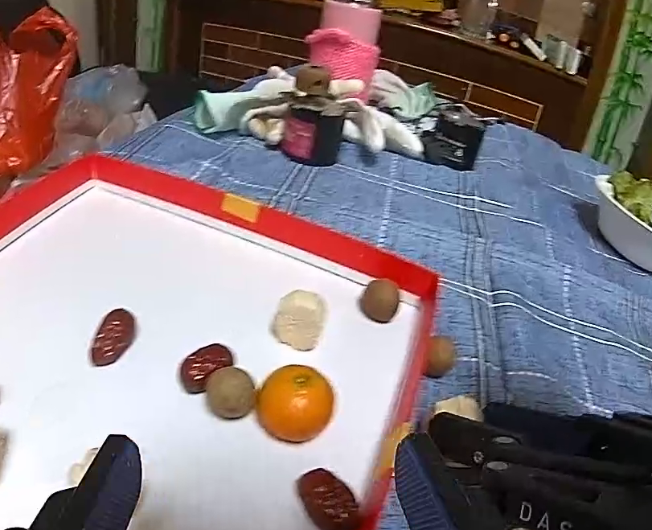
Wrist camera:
[request] distance point [537, 141] and the red tray @ [356, 256]
Give it in cm. No need to be exact. Don't use digits.
[reply] Forty-nine centimetres
[request] Which is the closer of the two, the red tray @ [356, 256] or point [537, 141]?
[reply] The red tray @ [356, 256]
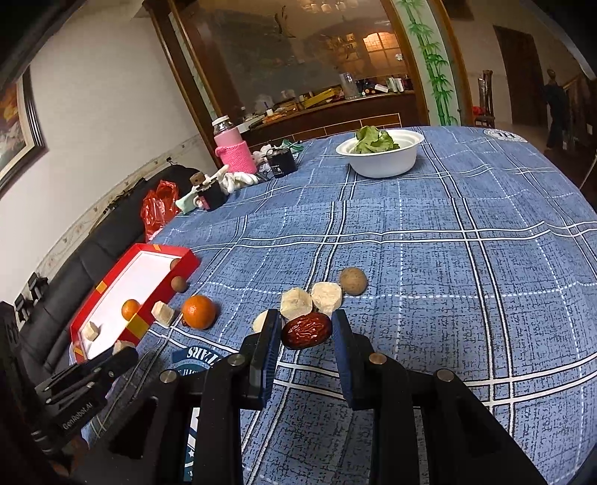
[request] distance the longan @ [352, 281] and the pink-sleeved bottle @ [233, 149]
Give it in cm. No need to be exact. Don't use digits.
[reply] Forty-nine centimetres
[request] Which is the closer of the two, the pink-sleeved bottle @ [233, 149] or the red date @ [306, 331]?
[reply] The red date
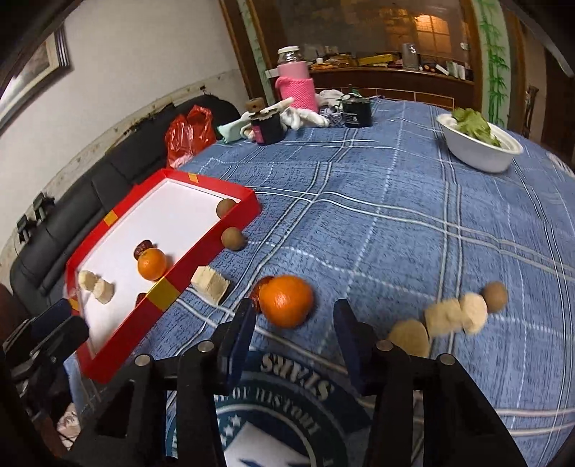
[request] distance the red bag @ [187, 135] and the black cup @ [356, 113]
Give it in cm. No need to be exact. Don't use digits.
[reply] Seventy-four centimetres
[request] Which is the closer of the two, the chunk @ [210, 289] or the black cup @ [356, 113]?
[reply] The chunk
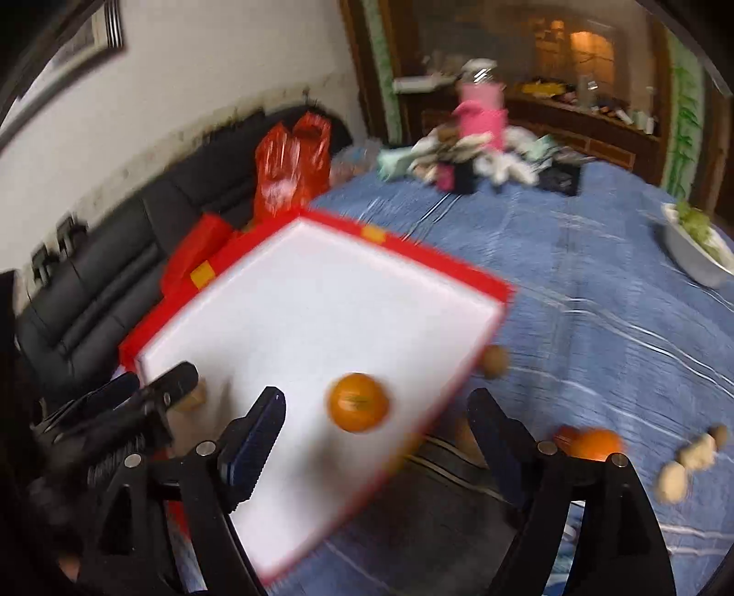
[request] distance the brown fruit @ [494, 361] and point [372, 339]
Give it in cm. No need to be exact. Don't use digits.
[reply] Nine centimetres
[request] Which is the closer of the two, the orange @ [358, 402] or the bench @ [596, 284]?
[reply] The orange
